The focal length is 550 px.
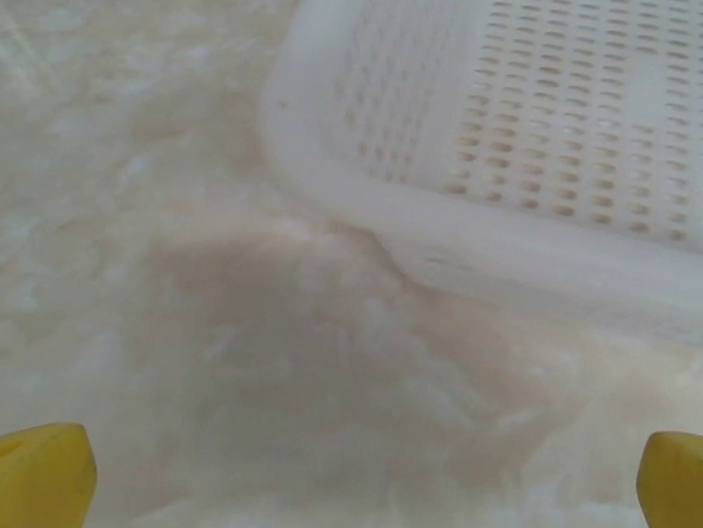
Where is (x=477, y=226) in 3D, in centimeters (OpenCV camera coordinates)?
(2.8, -0.8, 12.0)

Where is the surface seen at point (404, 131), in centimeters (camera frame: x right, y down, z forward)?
(2.3, -5.7, 23.5)

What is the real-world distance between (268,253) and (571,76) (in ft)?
0.590

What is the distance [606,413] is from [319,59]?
0.528 ft

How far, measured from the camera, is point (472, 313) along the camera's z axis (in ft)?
0.735

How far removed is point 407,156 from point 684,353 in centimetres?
13.7

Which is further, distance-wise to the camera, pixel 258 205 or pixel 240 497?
pixel 258 205

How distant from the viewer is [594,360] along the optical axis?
213mm

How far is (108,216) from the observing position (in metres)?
0.257

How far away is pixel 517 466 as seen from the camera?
196 millimetres

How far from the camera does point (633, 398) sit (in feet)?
0.672

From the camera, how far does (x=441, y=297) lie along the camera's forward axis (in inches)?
8.96

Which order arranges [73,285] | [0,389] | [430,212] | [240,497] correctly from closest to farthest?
[430,212]
[240,497]
[0,389]
[73,285]

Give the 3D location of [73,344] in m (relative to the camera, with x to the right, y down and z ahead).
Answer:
(-0.114, 0.033, 0.227)

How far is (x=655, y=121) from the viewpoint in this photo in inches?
10.38

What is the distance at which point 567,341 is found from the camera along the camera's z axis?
217 mm

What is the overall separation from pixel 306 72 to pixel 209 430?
0.134 metres

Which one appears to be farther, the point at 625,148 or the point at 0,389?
the point at 625,148

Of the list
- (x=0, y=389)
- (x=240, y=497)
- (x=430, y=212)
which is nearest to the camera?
(x=430, y=212)

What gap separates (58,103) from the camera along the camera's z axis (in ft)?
0.971

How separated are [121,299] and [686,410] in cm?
22.8

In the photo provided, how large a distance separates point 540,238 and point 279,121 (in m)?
0.069
